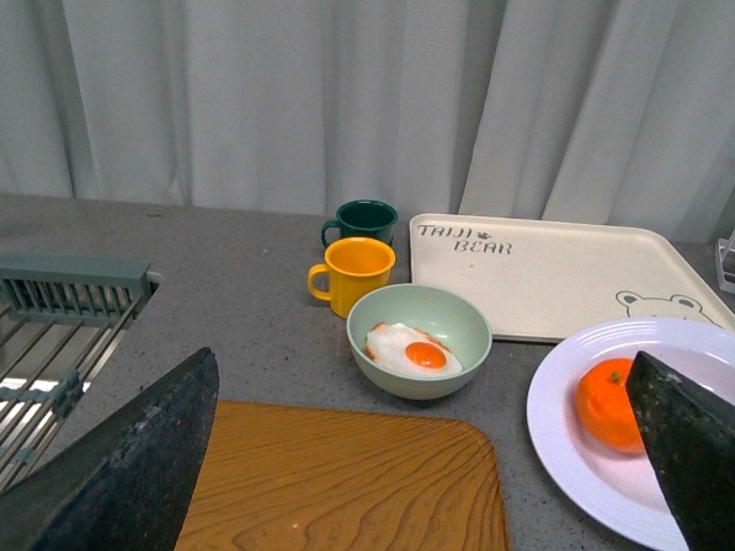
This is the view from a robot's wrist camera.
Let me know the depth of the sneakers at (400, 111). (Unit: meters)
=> No sneakers in this image
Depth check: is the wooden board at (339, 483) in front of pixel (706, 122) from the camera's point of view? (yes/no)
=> Yes
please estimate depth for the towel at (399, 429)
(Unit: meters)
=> Not found
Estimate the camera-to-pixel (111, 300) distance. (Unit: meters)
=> Roughly 0.630 metres
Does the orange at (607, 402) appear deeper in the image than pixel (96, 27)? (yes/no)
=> No
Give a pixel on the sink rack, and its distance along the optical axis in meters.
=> (54, 331), 0.610 metres
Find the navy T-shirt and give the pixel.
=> Navy T-shirt not visible
